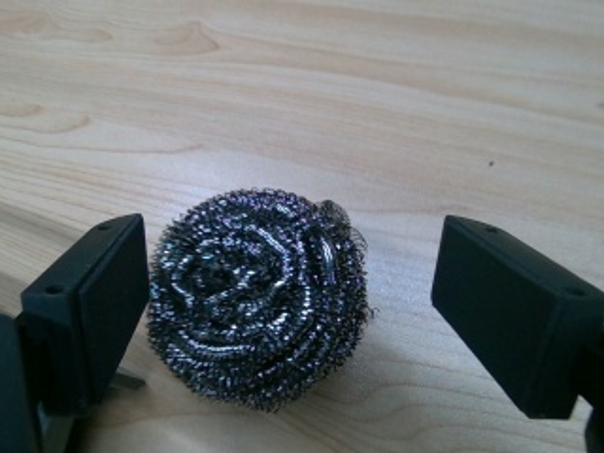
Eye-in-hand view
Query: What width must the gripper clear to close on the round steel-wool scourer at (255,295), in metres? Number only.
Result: 0.057
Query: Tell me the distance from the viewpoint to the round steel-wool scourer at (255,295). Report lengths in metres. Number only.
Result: 0.106
